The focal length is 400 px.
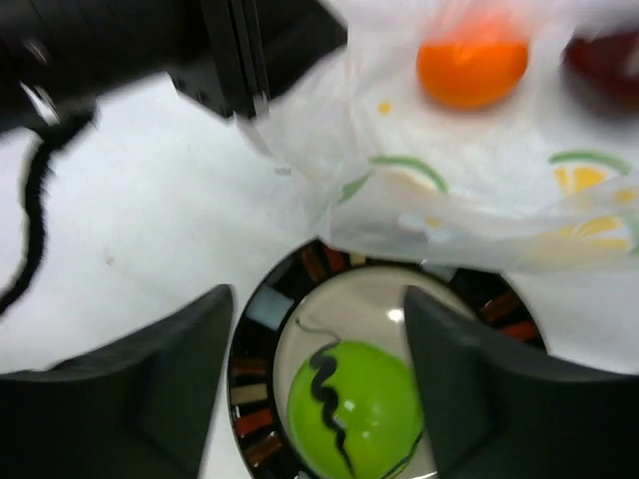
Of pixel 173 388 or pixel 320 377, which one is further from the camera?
pixel 320 377

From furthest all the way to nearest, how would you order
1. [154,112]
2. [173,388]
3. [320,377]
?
1. [154,112]
2. [320,377]
3. [173,388]

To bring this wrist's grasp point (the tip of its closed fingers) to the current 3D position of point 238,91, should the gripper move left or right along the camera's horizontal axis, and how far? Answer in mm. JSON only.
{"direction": "left", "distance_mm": 30}

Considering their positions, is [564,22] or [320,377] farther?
[564,22]

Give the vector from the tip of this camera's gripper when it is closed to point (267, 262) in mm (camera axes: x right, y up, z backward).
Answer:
(-41, 0, -178)

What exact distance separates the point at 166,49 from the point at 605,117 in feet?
1.077

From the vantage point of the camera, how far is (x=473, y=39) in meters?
0.298

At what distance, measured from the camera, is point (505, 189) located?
0.306 metres

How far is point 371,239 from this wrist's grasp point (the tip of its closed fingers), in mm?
154

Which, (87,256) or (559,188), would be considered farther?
(87,256)

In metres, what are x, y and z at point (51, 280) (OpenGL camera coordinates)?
(-0.247, -0.040, -0.363)

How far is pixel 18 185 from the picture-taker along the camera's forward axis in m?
0.402

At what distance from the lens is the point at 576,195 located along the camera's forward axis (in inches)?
11.59

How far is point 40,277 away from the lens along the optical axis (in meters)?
0.367

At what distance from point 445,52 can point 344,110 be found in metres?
0.094

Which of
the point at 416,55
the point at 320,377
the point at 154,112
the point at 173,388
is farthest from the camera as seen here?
the point at 154,112

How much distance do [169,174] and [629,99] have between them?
0.383 m

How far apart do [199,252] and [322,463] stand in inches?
7.82

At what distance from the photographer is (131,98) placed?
1.320 feet

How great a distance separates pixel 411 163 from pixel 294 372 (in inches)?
7.53

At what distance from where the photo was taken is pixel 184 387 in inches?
3.80

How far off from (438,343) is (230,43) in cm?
12.3

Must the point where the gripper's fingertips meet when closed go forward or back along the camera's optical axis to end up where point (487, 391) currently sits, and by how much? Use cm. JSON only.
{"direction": "back", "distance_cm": 7.8}

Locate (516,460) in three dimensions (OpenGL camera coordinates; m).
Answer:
(0.034, -0.037, -0.065)

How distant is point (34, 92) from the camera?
120 millimetres

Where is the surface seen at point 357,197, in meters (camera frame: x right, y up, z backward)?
(0.035, 0.034, -0.326)

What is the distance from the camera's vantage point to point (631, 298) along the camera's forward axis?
0.885 ft
